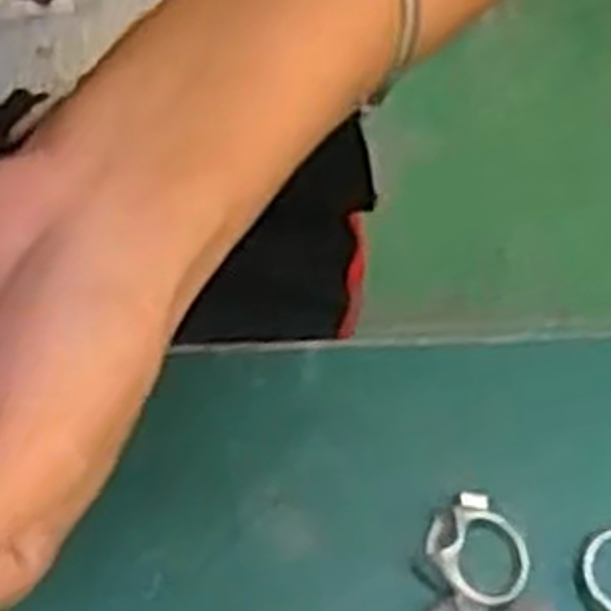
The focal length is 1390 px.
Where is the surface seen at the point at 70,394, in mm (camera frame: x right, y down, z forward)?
(-43, 16, 254)

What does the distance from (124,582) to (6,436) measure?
76 millimetres

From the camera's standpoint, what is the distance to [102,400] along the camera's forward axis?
0.257 m

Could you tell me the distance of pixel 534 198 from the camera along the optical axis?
1149mm

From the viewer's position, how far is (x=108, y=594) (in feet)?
1.017

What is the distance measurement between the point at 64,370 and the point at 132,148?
0.190ft

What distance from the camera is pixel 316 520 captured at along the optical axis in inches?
12.57

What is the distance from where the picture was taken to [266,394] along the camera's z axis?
12.79 inches

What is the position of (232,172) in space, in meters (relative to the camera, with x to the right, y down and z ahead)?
(-0.016, -0.029, 0.301)

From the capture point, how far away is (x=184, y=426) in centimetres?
32.2

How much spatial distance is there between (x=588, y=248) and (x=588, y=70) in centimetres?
16.7

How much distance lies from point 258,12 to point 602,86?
91.0 centimetres

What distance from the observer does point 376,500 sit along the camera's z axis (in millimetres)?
322

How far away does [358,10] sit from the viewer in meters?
0.329

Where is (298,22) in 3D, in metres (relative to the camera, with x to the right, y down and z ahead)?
(-0.002, -0.064, 0.319)

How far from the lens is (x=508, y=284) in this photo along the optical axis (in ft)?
3.727
